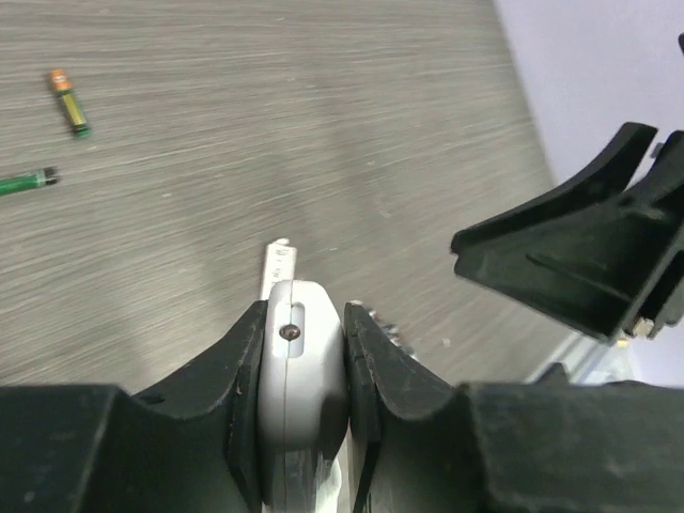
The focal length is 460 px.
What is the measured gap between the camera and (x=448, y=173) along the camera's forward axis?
1.743 feet

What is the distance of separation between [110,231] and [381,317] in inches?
9.42

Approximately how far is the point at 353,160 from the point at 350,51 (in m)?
0.118

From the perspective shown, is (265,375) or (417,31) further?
(417,31)

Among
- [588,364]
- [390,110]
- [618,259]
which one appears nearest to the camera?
[618,259]

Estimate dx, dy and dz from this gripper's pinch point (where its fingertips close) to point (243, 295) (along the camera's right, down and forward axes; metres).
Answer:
(-0.061, 0.010, 0.187)

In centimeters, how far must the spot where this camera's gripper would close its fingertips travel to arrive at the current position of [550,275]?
14.4

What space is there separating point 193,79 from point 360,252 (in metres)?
0.199

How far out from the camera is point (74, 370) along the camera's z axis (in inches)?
10.11

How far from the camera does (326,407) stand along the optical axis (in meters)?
0.099

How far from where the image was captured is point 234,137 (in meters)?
0.356

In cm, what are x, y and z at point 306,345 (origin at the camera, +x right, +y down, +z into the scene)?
(-0.8, 2.1, 10.6)

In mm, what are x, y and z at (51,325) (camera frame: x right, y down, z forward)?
(-166, 39, 253)

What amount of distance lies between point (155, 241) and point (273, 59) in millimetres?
196

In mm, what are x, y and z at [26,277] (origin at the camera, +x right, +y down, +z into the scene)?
(-179, 12, 249)

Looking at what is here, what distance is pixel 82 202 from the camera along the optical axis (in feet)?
0.904

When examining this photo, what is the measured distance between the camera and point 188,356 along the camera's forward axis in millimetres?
302

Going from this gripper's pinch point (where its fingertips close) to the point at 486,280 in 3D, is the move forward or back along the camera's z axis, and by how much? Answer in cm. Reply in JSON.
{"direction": "forward", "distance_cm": 9.3}

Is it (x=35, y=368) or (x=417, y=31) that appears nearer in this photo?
(x=35, y=368)

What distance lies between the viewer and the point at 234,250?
1.110ft

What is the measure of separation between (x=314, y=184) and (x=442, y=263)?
17.5cm

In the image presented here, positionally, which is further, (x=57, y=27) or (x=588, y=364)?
(x=588, y=364)

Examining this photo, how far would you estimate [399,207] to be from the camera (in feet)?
1.530

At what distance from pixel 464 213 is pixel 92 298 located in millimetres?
402

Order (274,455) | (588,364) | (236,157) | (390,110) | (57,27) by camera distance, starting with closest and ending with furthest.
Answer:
(274,455) → (57,27) → (236,157) → (390,110) → (588,364)

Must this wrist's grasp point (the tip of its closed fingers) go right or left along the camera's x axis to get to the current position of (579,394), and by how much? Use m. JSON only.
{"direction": "right", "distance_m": 0.030}

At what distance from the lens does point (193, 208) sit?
32.3 centimetres
